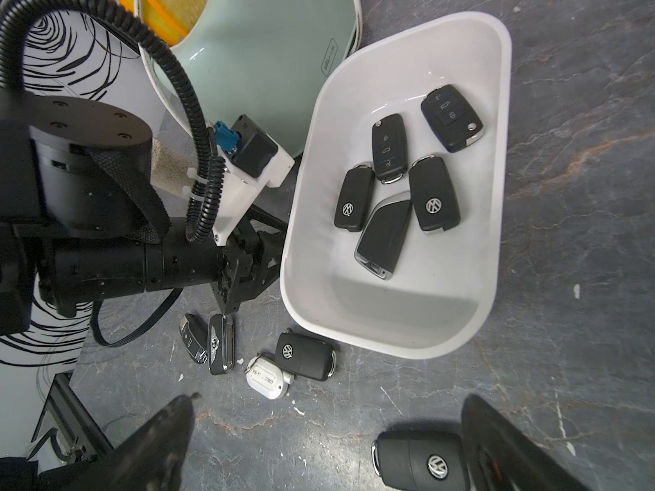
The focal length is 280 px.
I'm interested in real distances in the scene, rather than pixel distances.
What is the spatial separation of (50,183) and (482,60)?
301mm

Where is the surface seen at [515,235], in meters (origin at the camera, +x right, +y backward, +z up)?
(0.144, -0.211, 0.007)

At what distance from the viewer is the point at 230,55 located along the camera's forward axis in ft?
0.794

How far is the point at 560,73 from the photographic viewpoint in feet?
0.734

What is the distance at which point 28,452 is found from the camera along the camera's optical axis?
582 millimetres

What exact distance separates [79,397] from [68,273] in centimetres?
54.0

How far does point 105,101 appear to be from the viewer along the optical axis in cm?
63.0

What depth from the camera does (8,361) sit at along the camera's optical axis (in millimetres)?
546

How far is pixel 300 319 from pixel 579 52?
300mm

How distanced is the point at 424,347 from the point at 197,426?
0.315 metres

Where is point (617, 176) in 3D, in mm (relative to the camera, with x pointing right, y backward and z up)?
(199, -188, 44)

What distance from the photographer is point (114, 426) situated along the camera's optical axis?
0.435 meters

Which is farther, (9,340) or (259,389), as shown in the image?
(9,340)

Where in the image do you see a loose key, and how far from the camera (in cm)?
(414,463), 19.4 cm

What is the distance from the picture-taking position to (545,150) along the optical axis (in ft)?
0.707

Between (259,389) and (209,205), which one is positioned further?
(259,389)

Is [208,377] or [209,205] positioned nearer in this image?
[209,205]

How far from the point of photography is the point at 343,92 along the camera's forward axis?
0.283 metres
